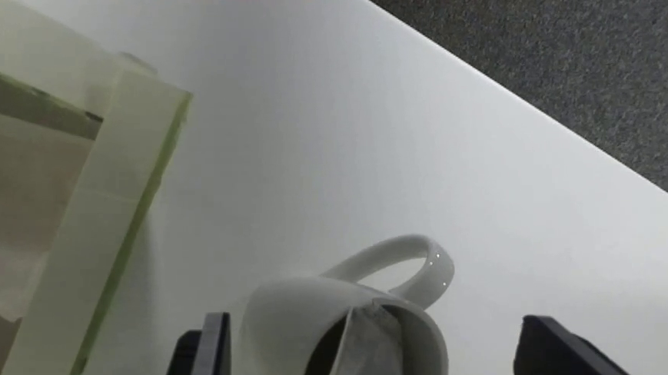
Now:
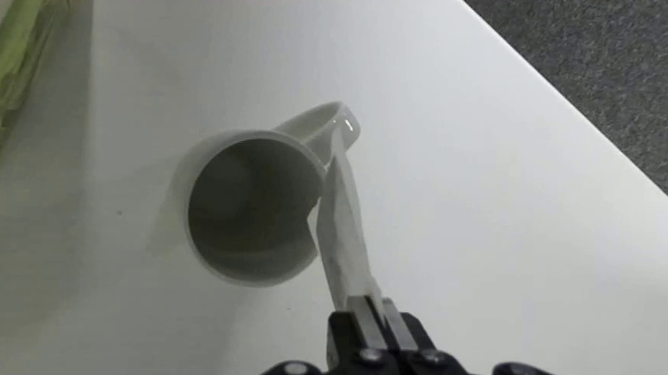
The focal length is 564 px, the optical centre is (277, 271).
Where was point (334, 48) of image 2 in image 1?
[386, 160]
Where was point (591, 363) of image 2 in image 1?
out of view
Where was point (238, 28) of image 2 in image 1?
[290, 160]
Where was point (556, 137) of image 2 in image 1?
[614, 198]
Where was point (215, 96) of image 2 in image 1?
[276, 232]
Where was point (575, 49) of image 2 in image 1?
[552, 60]
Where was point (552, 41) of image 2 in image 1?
[529, 57]
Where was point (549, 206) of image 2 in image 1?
[617, 268]
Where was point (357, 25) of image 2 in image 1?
[406, 132]
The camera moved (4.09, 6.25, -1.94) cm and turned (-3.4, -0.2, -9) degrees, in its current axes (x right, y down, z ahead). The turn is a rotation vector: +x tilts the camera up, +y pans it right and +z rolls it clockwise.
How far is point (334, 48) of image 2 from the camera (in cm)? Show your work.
Same point in image 1: (386, 160)
Lens distortion: small
Corrected for the turn = (386, 160) rotated by (3.4, 0.2, 9) degrees = (408, 144)
Disparity in y = 144 - 48 = 96 px
Pixels from centre = 144 - 271 = -127 px
Depth = (focal length * move down - pixels from centre * move ahead) / disparity = (564 * 6.25 - (-127) * (-1.94)) / 96 = (3525 - 246.38) / 96 = 3278.62 / 96 = 34.2 cm
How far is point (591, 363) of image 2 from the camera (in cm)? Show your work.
Same point in image 1: out of view, so can't triangulate
Depth ≈ 50.3 cm
